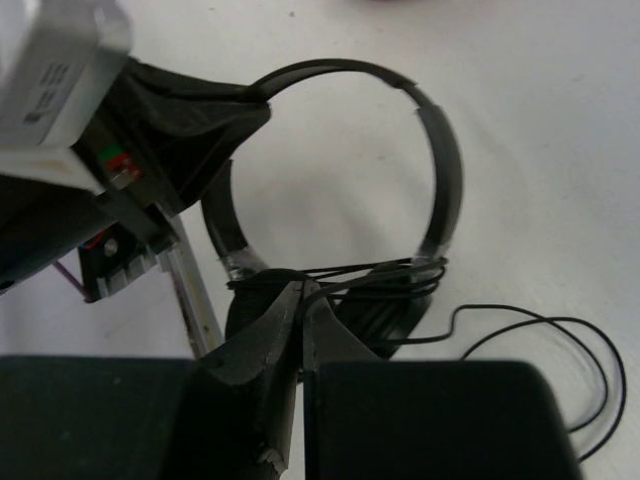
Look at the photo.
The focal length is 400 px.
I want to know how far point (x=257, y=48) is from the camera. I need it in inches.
16.7 in
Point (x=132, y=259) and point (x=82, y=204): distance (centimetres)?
30.2 cm
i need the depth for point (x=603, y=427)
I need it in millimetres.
233 mm
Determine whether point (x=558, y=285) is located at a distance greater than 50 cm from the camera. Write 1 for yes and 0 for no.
0
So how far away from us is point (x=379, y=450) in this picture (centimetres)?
2.9 cm
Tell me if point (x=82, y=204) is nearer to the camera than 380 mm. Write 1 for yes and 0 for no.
1
